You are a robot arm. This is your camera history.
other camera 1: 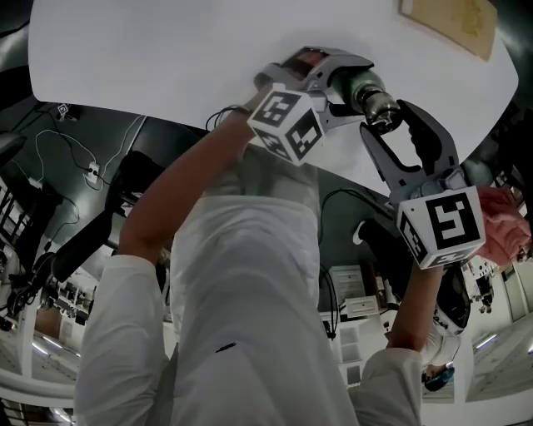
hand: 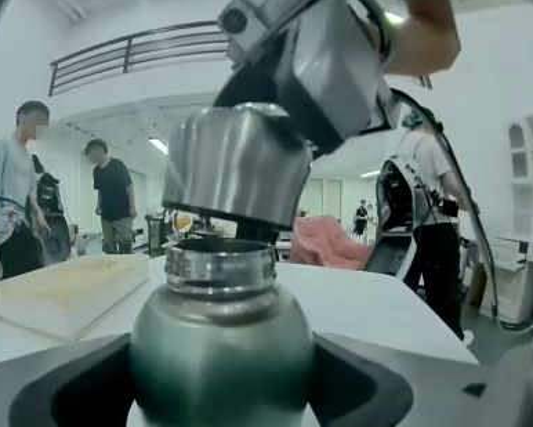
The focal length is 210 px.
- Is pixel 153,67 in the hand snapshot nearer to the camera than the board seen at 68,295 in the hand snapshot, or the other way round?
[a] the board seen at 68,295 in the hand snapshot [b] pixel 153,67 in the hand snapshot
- a
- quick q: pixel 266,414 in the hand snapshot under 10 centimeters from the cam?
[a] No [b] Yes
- b
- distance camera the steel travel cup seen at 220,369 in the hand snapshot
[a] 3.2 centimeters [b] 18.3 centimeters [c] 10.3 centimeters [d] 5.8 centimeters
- d
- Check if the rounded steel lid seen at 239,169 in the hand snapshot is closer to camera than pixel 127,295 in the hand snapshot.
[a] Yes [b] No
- a
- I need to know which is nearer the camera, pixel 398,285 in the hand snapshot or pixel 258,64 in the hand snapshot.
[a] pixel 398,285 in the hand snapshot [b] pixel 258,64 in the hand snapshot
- b
